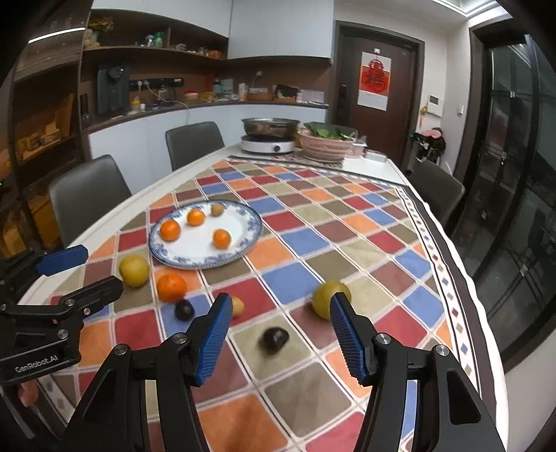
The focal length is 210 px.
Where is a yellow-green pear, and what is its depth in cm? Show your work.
Position in the image: (323, 296)
Endpoints: (314, 311), (345, 284)
Apparent size = √((345 - 314)² + (311 - 284)²) = 41 px
True size ≈ 4.9 cm
Depth = focal length · true size / apparent size = 210 · 4.9 / 41 = 25.1 cm
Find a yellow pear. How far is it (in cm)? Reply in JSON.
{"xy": [134, 270], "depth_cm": 24.7}
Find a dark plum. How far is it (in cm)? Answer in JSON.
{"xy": [275, 340], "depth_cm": 20.5}
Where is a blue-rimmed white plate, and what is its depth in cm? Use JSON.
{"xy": [243, 216], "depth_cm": 42.6}
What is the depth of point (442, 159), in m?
1.562
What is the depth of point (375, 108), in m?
1.880
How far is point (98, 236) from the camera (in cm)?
35.4
